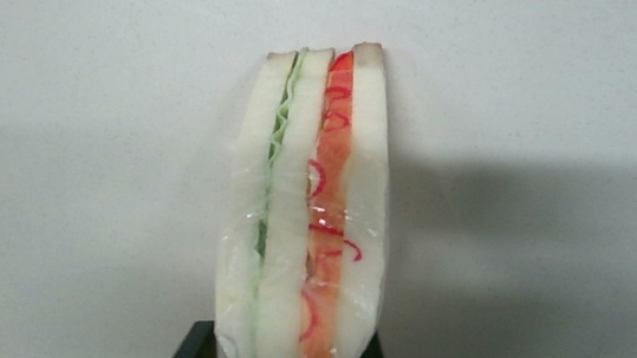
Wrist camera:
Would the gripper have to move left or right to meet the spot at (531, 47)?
right

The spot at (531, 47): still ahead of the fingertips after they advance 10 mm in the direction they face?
yes

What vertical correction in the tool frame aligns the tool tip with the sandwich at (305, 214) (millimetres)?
51 up

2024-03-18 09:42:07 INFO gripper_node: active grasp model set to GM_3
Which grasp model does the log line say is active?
GM_3

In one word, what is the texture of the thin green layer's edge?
wavy

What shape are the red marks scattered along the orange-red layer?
small curved strips

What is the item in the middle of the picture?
a wrapped sandwich

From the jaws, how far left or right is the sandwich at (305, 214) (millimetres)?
7 right

